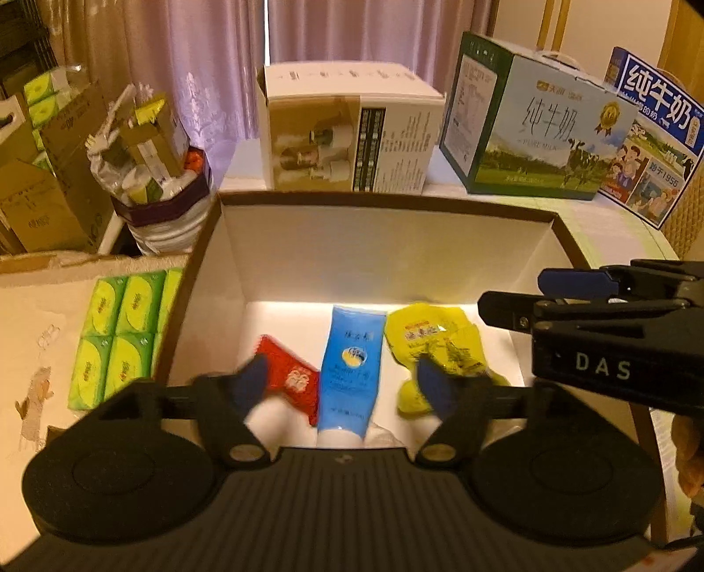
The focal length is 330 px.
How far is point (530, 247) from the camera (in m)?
0.23
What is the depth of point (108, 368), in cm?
39.4
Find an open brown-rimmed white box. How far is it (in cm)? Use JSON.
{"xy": [387, 205], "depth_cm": 20.2}
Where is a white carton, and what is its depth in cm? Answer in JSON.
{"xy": [352, 137], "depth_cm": 30.6}
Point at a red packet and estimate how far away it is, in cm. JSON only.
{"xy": [291, 379], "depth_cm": 22.1}
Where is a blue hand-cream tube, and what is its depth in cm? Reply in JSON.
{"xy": [348, 370], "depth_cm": 22.5}
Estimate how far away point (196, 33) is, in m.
0.89
